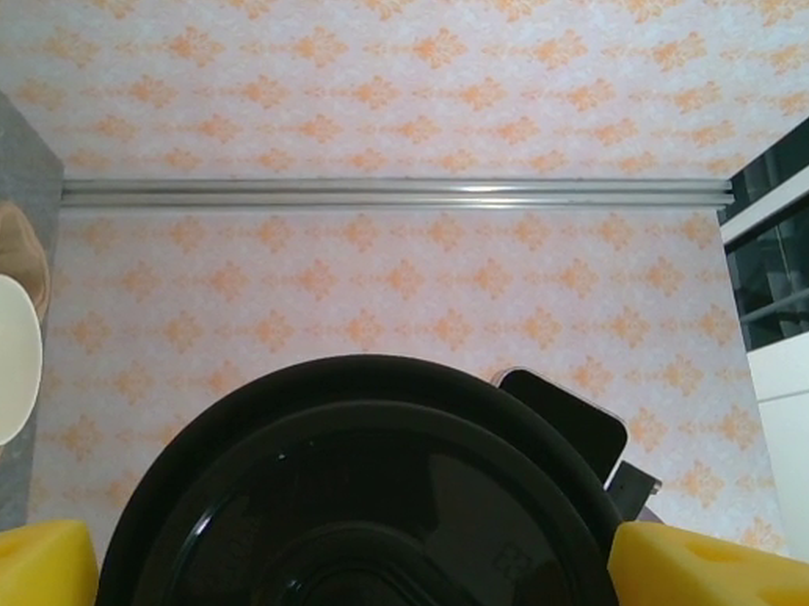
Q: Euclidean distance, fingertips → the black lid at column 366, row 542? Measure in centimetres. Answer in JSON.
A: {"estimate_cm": 0.6}
